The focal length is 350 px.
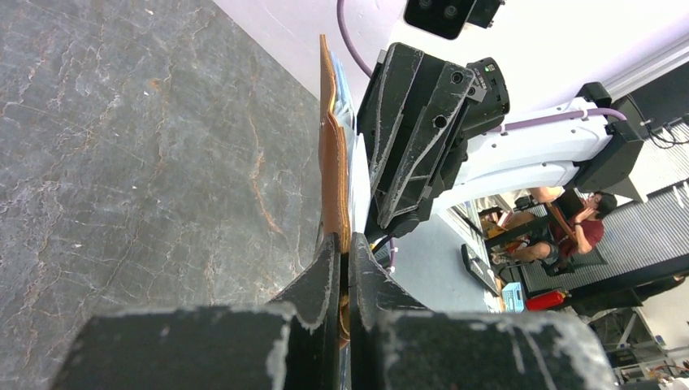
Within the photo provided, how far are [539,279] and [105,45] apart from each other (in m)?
4.123

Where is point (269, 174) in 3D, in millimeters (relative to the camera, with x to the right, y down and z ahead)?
(-108, -29, 471)

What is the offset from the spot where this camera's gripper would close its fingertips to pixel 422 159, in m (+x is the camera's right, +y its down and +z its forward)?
(0.051, -0.043, 0.086)

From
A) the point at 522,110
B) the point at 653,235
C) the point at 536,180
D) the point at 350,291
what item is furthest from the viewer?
the point at 653,235

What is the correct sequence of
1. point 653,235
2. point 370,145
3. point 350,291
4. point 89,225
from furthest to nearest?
point 653,235
point 89,225
point 370,145
point 350,291

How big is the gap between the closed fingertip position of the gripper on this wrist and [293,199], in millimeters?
344

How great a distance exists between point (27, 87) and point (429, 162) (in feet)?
1.109

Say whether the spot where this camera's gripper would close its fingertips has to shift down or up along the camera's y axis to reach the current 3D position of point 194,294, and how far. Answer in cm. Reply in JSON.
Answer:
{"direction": "down", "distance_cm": 7.1}

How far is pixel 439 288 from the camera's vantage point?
0.681 m

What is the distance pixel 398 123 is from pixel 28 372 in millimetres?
279

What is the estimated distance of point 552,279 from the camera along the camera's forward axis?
3626mm

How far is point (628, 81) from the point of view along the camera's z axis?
2.141ft

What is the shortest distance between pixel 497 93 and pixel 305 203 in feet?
0.955

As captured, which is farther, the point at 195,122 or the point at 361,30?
the point at 361,30

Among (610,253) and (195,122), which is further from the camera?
(610,253)

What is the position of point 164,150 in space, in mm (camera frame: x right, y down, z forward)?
(-194, -47, 365)

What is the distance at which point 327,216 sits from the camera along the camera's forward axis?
0.138 m

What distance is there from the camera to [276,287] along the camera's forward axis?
38.9 cm

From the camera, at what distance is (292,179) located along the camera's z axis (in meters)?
0.503

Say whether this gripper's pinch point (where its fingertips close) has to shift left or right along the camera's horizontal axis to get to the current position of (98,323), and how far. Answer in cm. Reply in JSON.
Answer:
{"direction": "left", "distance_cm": 2.2}

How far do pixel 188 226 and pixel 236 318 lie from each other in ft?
1.130

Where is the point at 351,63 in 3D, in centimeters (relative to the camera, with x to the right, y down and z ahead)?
(0.2, -25.2, 66.8)

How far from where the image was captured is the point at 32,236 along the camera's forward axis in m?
0.248

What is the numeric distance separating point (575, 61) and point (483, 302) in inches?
20.96

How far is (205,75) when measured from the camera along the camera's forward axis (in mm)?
469

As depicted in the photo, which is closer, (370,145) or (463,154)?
(370,145)

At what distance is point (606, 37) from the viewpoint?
24.22 inches
